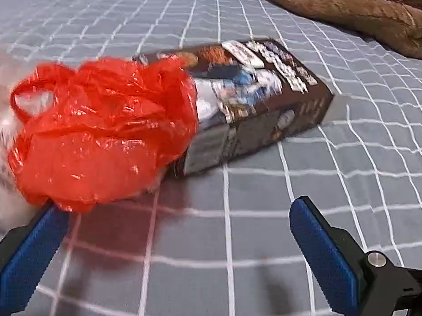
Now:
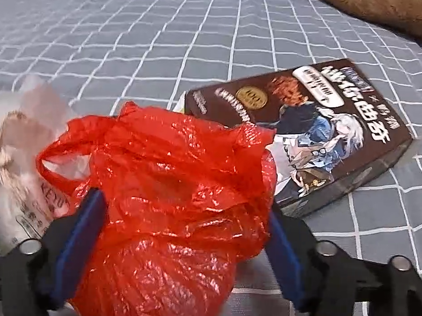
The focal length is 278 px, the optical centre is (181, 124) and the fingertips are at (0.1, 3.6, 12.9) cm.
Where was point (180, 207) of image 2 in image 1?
[115, 114]
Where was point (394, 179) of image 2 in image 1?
[322, 134]
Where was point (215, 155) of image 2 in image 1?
[149, 79]
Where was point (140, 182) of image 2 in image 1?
[89, 100]
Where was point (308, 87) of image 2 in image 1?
[233, 53]
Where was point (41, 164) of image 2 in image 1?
[13, 97]
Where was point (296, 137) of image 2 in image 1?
[222, 82]
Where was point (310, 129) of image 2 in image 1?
[234, 77]
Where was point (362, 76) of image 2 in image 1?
[283, 48]
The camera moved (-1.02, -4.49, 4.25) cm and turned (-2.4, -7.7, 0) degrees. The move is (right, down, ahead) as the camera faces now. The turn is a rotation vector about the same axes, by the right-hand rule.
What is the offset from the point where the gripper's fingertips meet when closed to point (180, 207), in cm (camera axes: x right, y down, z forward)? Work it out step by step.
In image 1: (115, 114)
Lens distortion: small
Without the rotation = (115, 114) rotated by (2.4, 7.7, 0) degrees = (153, 103)
Shift in y = 103 − 207 = -104 px
Pixels from centre = 103 − 124 = -21 px
Depth = (focal length × move down − pixels from centre × move ahead) / shift = (278 × (-4.49) − (-21) × 4.25) / (-104) = (-1248.22 − (-89.25)) / (-104) = -1158.97 / (-104) = 11.1 cm
Right of the camera = (x − centre x) × depth / focal length = (180 − 181) × 11.1 / 278 = 0.0 cm
Down from the camera = (y − centre y) × depth / focal length = (207 − 124) × 11.1 / 278 = 3.3 cm
Offset = (right, down, depth) − fingertips = (0.0, 3.3, 11.1) − (0.1, 3.6, 12.9) = (-0.1, -0.3, -1.8) cm
Between the fingers? yes
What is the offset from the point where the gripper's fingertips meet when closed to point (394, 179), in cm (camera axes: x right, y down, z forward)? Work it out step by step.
In image 1: (322, 134)
Lens distortion: too large to triangulate
Depth ≈ 17.4 cm
Right of the camera ≈ 17.4 cm
Down from the camera ≈ 4.5 cm
Offset = (right, down, depth) − fingertips = (17.4, 4.5, 17.4) − (0.1, 3.6, 12.9) = (17.3, 0.9, 4.5) cm
Between the fingers? no
